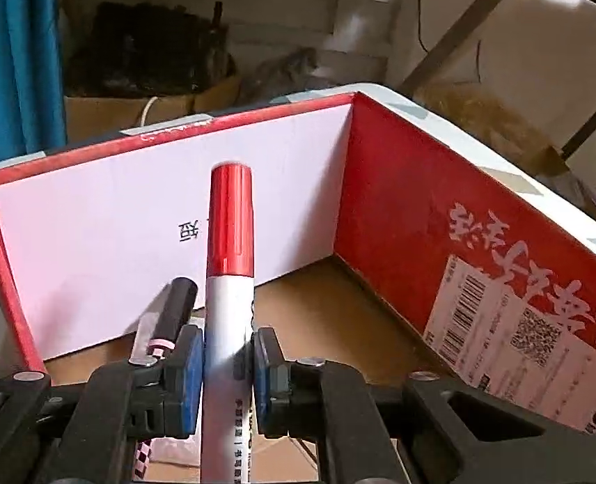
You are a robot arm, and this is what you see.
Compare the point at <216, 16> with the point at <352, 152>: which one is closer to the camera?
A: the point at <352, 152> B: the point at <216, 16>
A
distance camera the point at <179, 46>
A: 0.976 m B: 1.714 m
A
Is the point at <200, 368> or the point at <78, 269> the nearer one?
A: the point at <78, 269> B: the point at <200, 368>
B
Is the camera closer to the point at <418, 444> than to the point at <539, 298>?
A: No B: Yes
B
